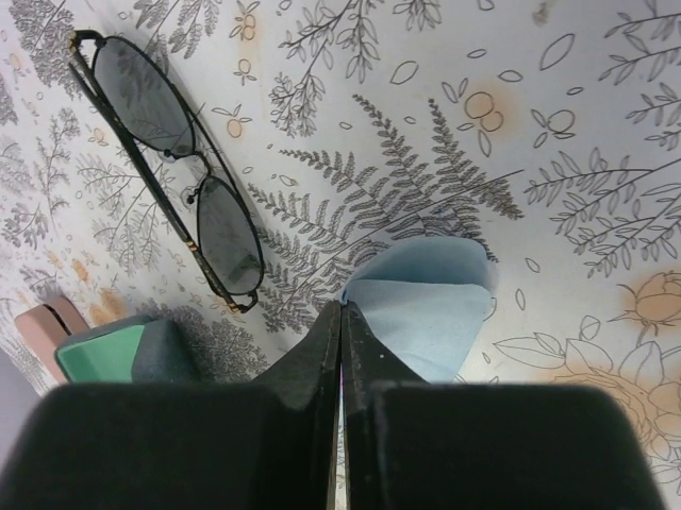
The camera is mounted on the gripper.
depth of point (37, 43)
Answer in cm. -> 22.7
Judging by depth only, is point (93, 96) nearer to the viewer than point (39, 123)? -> Yes
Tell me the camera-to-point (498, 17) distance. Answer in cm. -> 11.6
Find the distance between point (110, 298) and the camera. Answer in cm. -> 33.0
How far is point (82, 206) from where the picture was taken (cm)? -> 28.5
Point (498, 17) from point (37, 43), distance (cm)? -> 24.4
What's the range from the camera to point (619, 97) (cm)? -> 11.1
